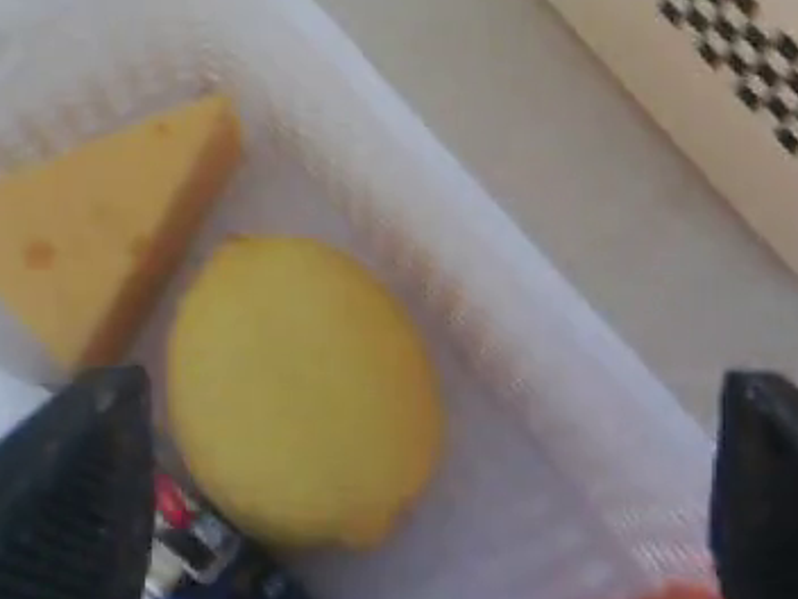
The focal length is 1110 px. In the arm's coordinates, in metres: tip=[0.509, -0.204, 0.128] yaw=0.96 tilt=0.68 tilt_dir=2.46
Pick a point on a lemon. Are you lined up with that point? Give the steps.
Lemon: pixel (304, 386)
Going straight down, the gripper lands at: (410, 479)
Gap right in the image ~ -0.021 m
Gap up in the image ~ 0.017 m
Image right, in the arm's axes = (cos(yaw), sin(yaw)) = (cos(0.96), sin(0.96)) = (0.574, 0.819)
Image up, in the arm's axes = (-sin(yaw), cos(yaw)) = (-0.819, 0.574)
Move = gap right * image right + gap up * image up = -0.021 * (0.574, 0.819) + 0.017 * (-0.819, 0.574) = (-0.026, -0.007) m
Target = tip + move = (0.509, -0.204) + (-0.026, -0.007) = (0.483, -0.211) m
Length of the move = sqrt((-0.026)**2 + (-0.007)**2) = 0.027 m
Lined up (within 0.02 m)? 0.027 >= 0.02, so no
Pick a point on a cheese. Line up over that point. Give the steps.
Cheese: pixel (82, 237)
Going straight down, the gripper lands at: (410, 479)
Gap right in the image ~ -0.071 m
Gap up in the image ~ 0.051 m
Image right, in the arm's axes = (cos(yaw), sin(yaw)) = (cos(0.96), sin(0.96)) = (0.574, 0.819)
Image up, in the arm's axes = (-sin(yaw), cos(yaw)) = (-0.819, 0.574)
Move = gap right * image right + gap up * image up = -0.071 * (0.574, 0.819) + 0.051 * (-0.819, 0.574) = (-0.083, -0.029) m
Target = tip + move = (0.509, -0.204) + (-0.083, -0.029) = (0.426, -0.233) m
Length of the move = sqrt((-0.083)**2 + (-0.029)**2) = 0.088 m
Lined up to begin with (within 0.02 m)? 0.088 >= 0.02, so no
